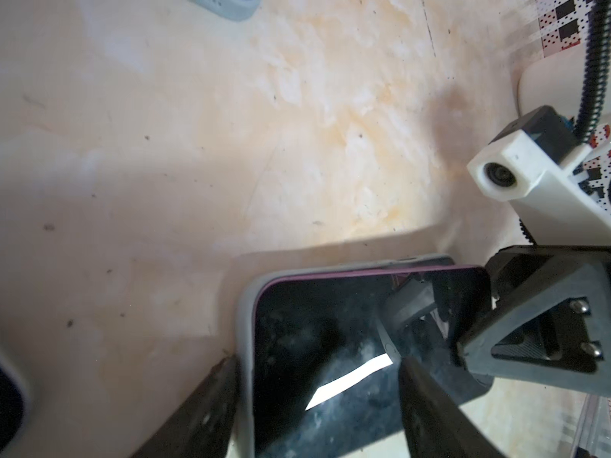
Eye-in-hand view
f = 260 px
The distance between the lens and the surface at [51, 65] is 3 inches.
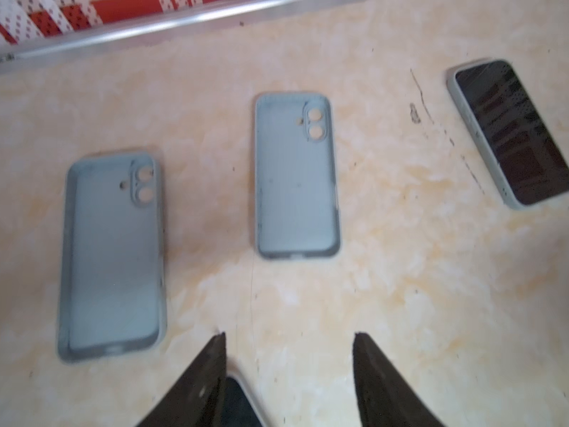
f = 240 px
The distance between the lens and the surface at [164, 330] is 7 inches.
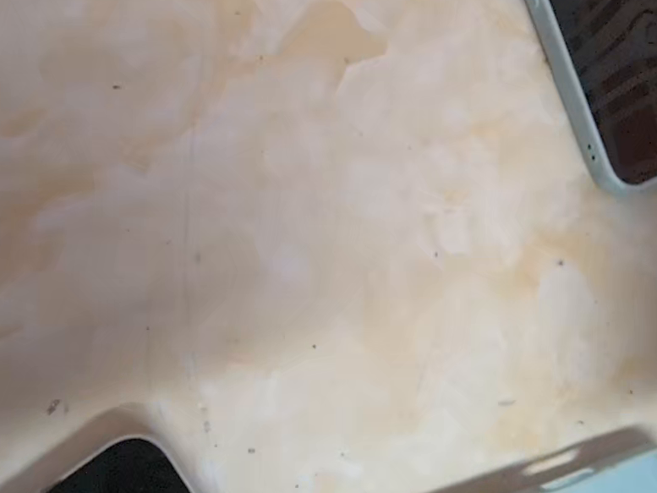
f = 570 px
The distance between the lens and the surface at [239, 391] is 7 inches.
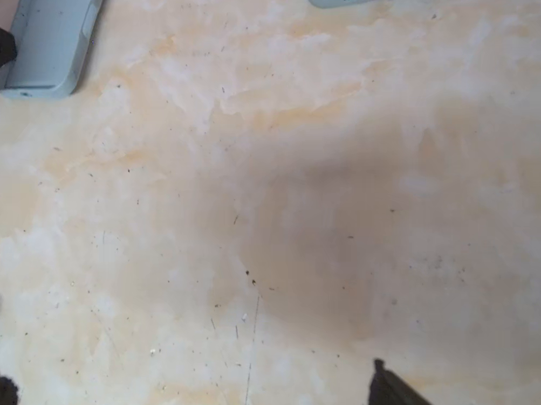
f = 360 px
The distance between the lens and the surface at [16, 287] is 8 inches.
